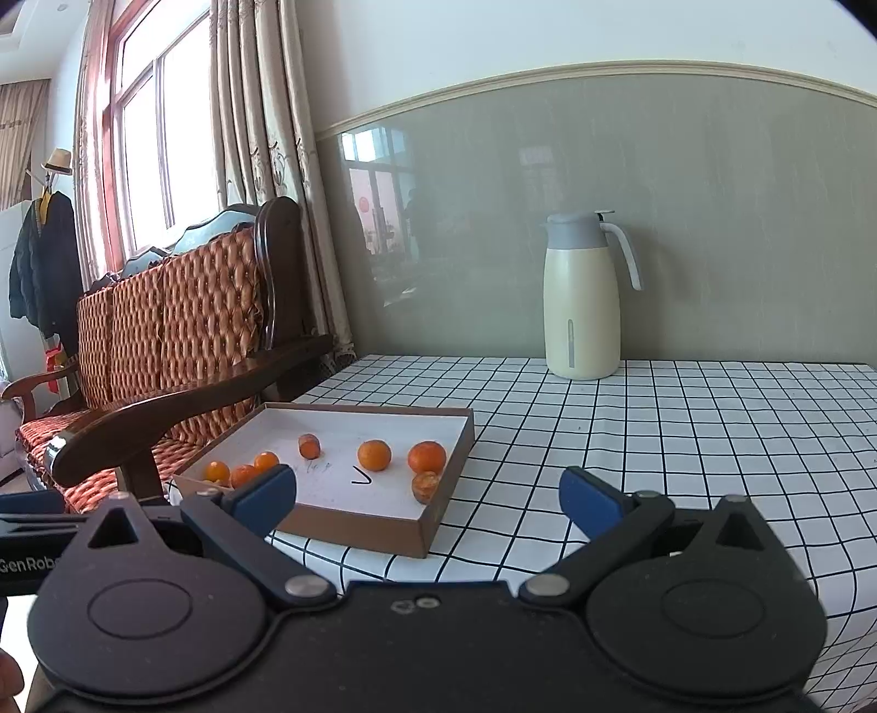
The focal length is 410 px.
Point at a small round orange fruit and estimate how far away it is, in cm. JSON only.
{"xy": [372, 454], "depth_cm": 46.8}
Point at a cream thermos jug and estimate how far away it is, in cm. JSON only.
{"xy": [582, 313], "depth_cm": 60.6}
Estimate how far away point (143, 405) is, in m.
0.502
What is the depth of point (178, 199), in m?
1.259
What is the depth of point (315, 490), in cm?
44.9
